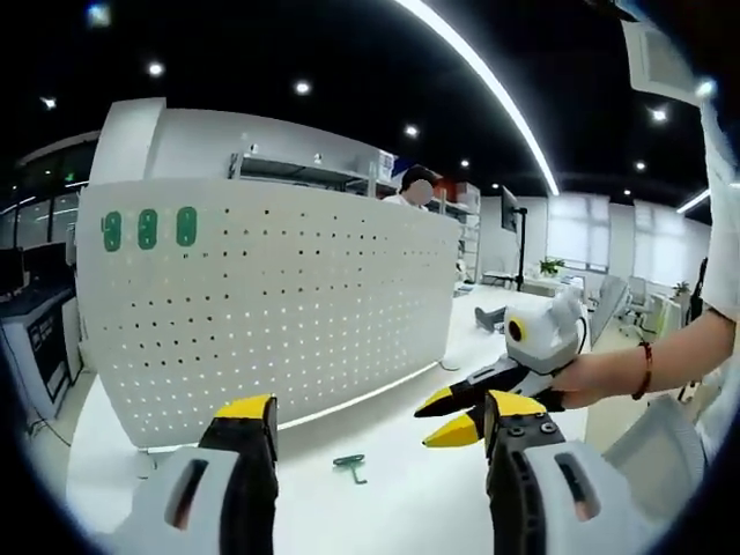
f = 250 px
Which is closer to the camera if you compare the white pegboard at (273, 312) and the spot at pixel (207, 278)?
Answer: That's the spot at pixel (207, 278).
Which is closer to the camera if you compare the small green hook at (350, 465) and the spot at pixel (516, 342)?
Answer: That's the spot at pixel (516, 342).
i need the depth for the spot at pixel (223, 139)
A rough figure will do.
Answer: That's 1.92 m.
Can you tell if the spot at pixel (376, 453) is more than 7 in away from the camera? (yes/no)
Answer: yes
